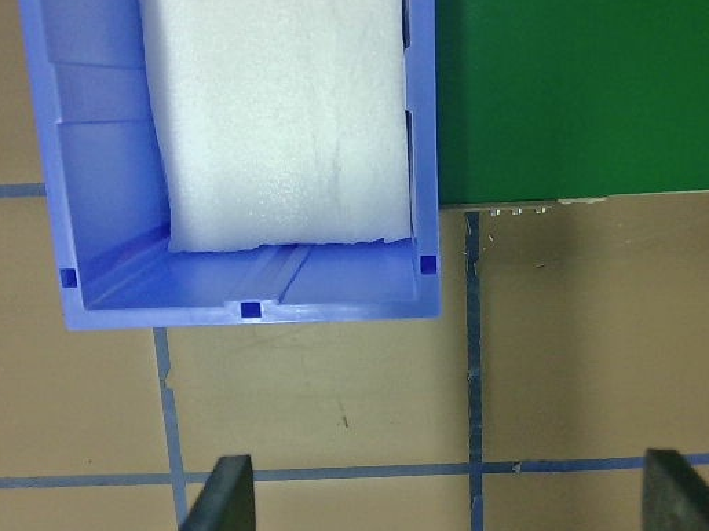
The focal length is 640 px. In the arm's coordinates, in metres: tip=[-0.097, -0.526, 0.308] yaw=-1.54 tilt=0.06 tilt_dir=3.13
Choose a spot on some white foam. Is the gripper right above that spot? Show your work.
White foam: at (271, 6)
Spot straight below the gripper: (420, 291)
Error right in the image: about -0.088 m
Error up in the image: about 0.164 m
Image right, in the arm's axes = (cos(yaw), sin(yaw)) = (cos(-1.54), sin(-1.54)) = (0.031, -1.000)
Image up, in the arm's axes = (-sin(yaw), cos(yaw)) = (1.000, 0.031)
Move = error right * image right + error up * image up = -0.088 * (0.031, -1.000) + 0.164 * (1.000, 0.031) = (0.161, 0.093) m
Target = tip + move = (-0.097, -0.526) + (0.161, 0.093) = (0.064, -0.433) m
Length of the move = sqrt(0.161^2 + 0.093^2) = 0.186 m
Lined up (within 0.02 m)? 0.186 >= 0.02, so no
